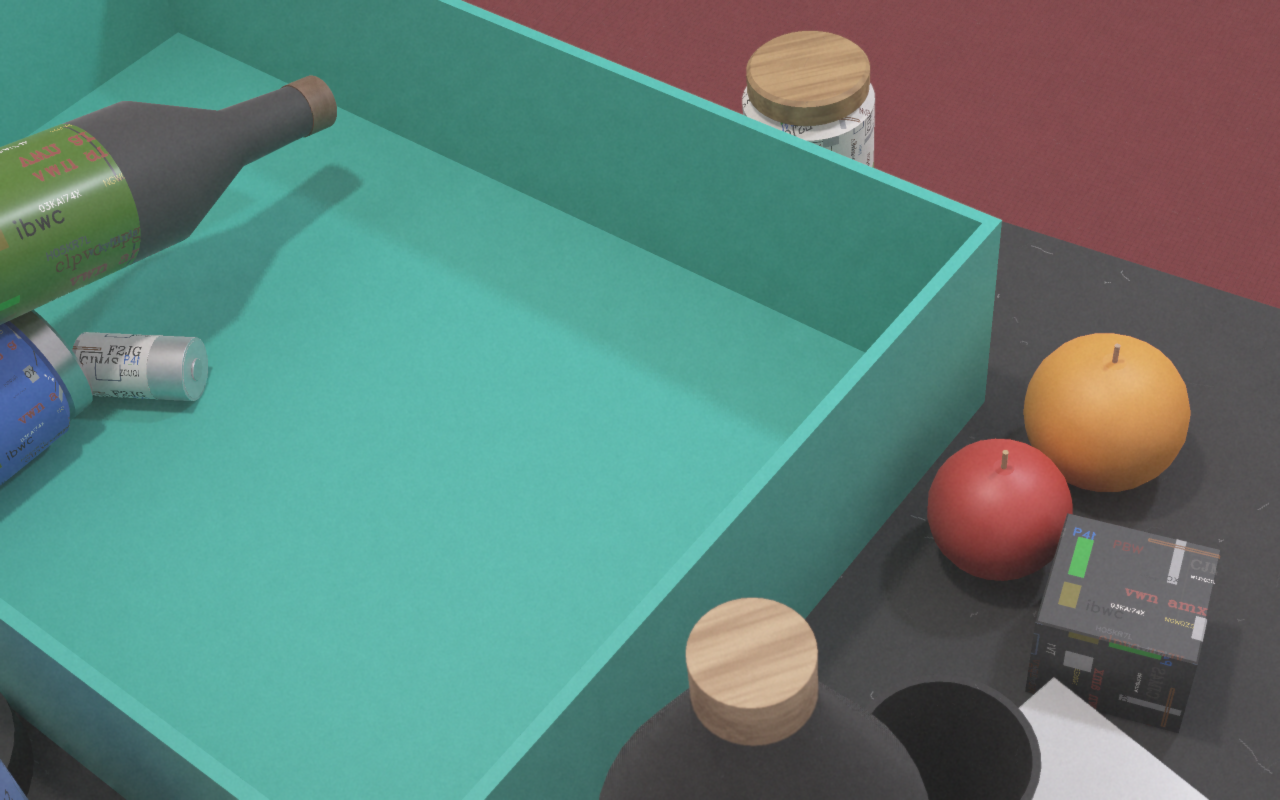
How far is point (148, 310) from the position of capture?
941 millimetres

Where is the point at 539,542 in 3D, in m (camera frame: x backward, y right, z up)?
(-0.810, -0.047, -0.067)

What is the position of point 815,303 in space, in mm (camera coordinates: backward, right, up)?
(-875, 89, 49)

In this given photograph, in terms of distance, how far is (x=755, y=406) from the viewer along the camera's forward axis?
856 mm

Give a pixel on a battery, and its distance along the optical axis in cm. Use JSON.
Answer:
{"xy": [143, 365], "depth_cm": 87.1}

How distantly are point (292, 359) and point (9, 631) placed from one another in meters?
0.274

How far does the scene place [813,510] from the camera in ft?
2.376

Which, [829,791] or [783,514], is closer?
[829,791]

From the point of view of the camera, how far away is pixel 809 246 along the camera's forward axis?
848 millimetres

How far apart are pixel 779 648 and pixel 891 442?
385mm

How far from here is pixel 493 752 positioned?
0.735 m

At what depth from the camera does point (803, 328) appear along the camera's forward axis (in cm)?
89.0

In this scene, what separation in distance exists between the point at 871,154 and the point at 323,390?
0.305 meters

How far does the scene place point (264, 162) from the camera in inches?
40.16

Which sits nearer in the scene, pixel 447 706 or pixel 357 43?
pixel 447 706

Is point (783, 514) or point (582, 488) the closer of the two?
point (783, 514)

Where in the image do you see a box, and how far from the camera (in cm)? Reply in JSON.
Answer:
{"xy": [1124, 620], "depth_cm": 69.4}

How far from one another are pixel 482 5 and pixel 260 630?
211.3 centimetres

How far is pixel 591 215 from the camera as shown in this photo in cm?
95.2
